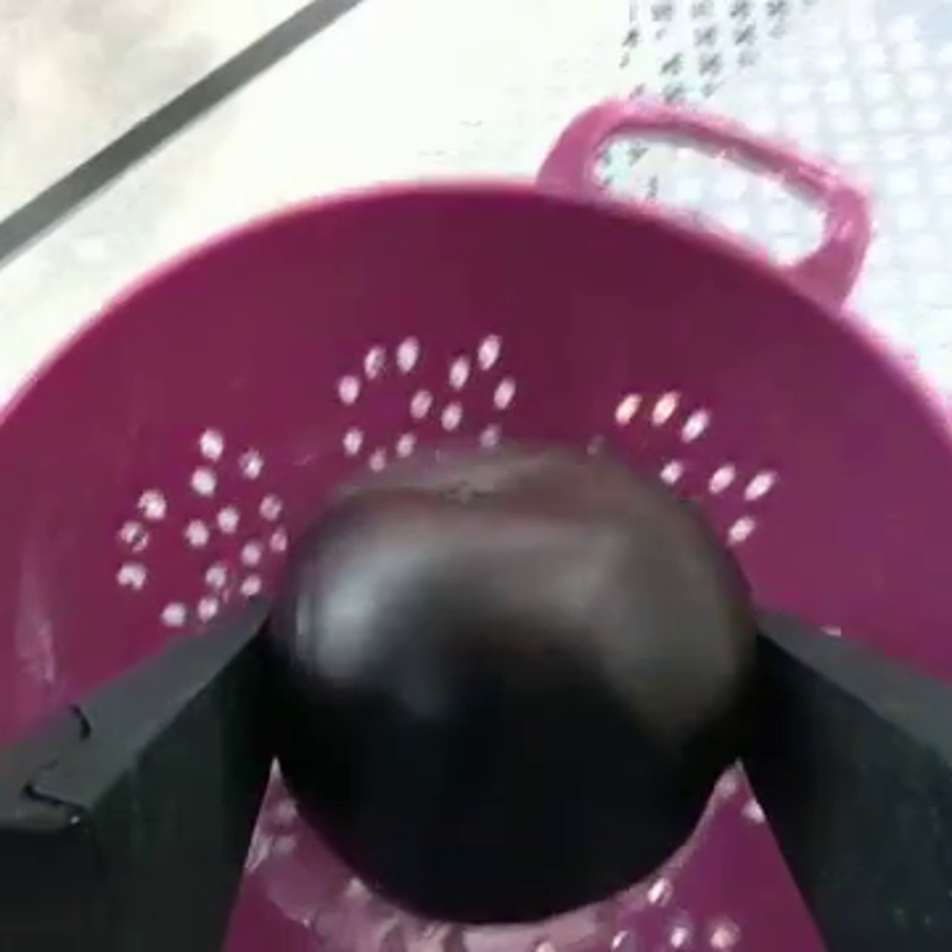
### Versus the dark brown-black ball at (514, 673), is the purple colander at (101, 530) further right or further left in the image?
Left.

### Is the dark brown-black ball at (514, 673) farther from or closer to the camera than the purple colander at (101, 530)? State which.
Closer.

